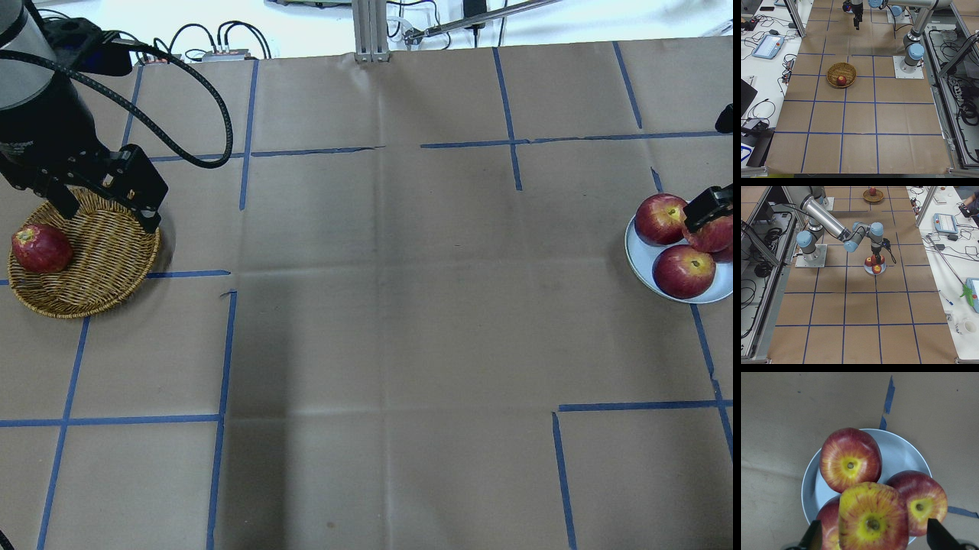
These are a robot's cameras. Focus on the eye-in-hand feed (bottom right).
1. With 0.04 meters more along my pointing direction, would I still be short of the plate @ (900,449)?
yes
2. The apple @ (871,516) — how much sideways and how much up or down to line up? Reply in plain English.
To line the gripper up with the apple @ (871,516), it should move 0.004 meters to the left and 0.020 meters up.
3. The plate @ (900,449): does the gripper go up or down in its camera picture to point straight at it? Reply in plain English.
Going by the hand-eye camera, the hand must shift toward the plate @ (900,449) up.
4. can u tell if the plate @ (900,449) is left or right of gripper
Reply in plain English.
To line up with the plate @ (900,449), the gripper must shift right.
